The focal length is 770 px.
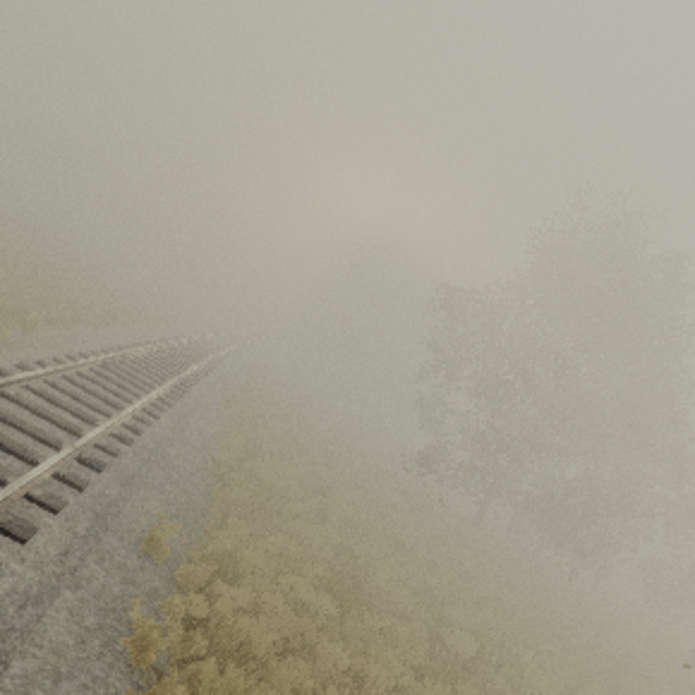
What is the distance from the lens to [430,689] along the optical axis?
1147cm

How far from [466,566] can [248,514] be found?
11927 mm

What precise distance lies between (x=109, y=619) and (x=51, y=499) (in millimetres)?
2166

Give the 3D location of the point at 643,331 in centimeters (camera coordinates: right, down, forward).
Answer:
(1308, -64, 3200)

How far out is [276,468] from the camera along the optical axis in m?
22.2

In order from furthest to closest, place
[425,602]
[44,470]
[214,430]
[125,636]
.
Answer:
[214,430] > [425,602] > [44,470] > [125,636]

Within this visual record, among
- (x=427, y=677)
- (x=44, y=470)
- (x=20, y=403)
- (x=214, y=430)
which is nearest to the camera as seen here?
(x=44, y=470)

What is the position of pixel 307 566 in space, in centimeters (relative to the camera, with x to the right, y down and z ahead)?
(-62, 401, 1412)

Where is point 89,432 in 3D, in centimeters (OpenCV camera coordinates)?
(-387, 137, 1284)

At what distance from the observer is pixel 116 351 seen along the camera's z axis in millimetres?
23947

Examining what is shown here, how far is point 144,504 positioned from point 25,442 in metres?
1.91

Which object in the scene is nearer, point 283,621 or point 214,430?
point 283,621

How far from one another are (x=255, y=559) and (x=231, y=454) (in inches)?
223

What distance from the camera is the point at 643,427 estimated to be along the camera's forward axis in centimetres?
3440

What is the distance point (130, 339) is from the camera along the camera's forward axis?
96.5ft

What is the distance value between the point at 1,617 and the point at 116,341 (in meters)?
20.4

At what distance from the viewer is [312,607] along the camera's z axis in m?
12.5

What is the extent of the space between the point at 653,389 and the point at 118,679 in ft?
106

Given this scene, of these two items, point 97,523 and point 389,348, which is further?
point 389,348

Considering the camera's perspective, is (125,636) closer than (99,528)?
Yes

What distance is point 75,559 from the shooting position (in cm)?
894
